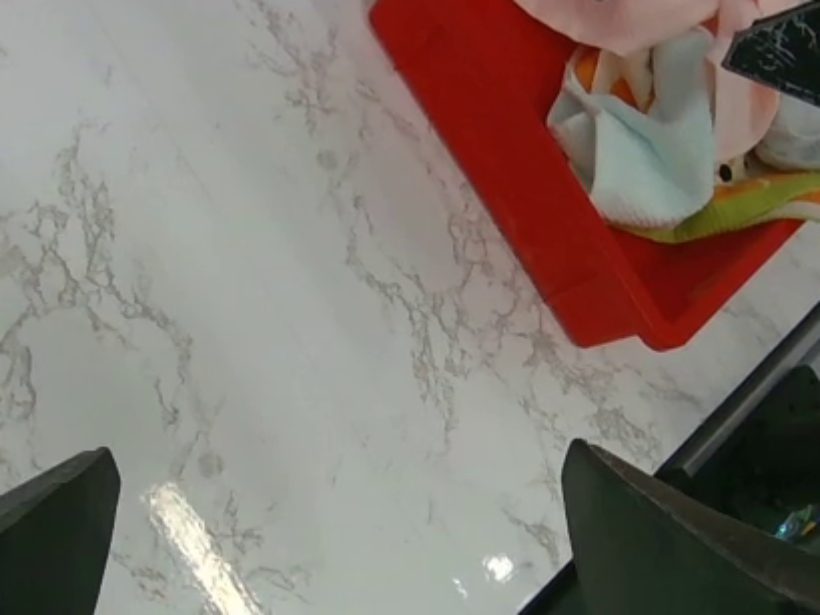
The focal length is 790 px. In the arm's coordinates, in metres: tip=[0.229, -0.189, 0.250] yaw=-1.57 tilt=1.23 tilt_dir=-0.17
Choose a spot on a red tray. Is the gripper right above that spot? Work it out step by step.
Red tray: at (482, 67)
Spot straight below the gripper: (110, 555)
Gap right in the picture ~ 0.166 m
Gap up in the picture ~ 0.267 m
Picture right, in the arm's axes = (cos(yaw), sin(yaw)) = (cos(-1.57), sin(-1.57)) = (0.001, -1.000)
Picture up, in the arm's axes = (-sin(yaw), cos(yaw)) = (1.000, 0.001)
Move = gap right * picture right + gap up * picture up = 0.166 * (0.001, -1.000) + 0.267 * (1.000, 0.001) = (0.267, -0.166) m
Goal = tip + move = (0.229, -0.189) + (0.267, -0.166) = (0.496, -0.355) m
Length of the move = sqrt(0.267**2 + (-0.166)**2) = 0.314 m
Lined up (within 0.02 m)? 0.314 >= 0.02, so no
